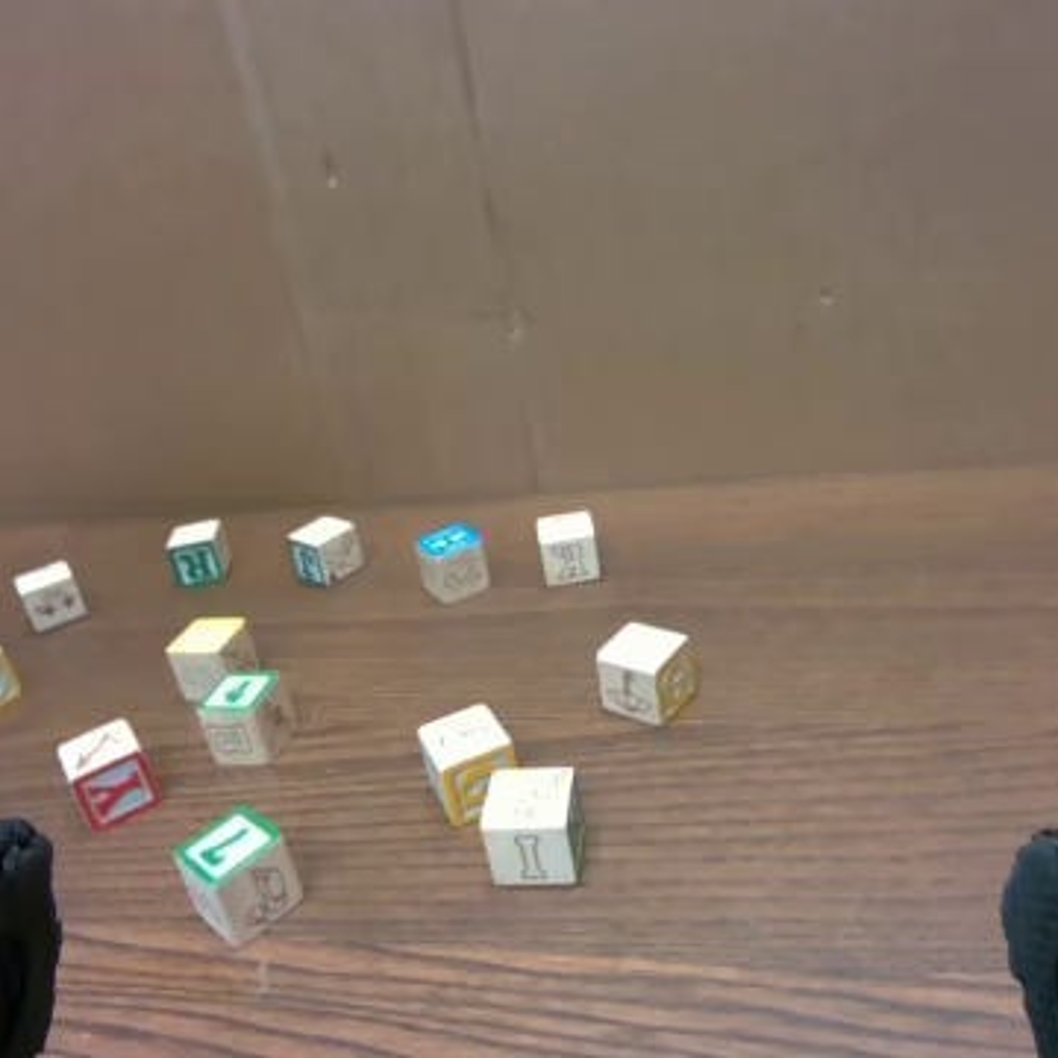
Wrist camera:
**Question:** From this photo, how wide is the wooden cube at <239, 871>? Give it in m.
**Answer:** Roughly 0.037 meters

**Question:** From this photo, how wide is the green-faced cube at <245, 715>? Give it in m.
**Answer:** Roughly 0.042 meters

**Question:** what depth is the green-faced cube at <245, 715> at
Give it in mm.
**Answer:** Roughly 417 millimeters

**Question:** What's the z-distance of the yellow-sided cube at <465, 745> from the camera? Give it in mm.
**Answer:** Roughly 370 millimeters

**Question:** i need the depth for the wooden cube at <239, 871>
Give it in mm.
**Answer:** Roughly 328 millimeters

